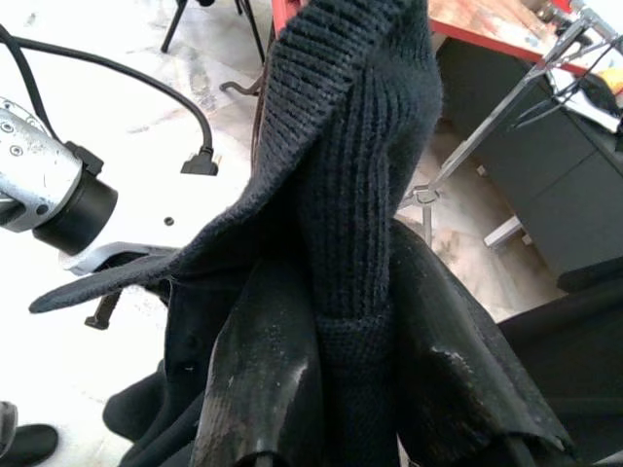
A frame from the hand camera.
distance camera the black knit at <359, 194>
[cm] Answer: 6.0 centimetres
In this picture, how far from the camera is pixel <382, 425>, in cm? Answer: 6.7 centimetres
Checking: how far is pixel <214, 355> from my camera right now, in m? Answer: 0.061 metres
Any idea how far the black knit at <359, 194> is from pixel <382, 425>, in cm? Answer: 4.0 centimetres
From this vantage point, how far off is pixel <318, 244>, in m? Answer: 0.063 metres
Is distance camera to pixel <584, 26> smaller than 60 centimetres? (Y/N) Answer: N
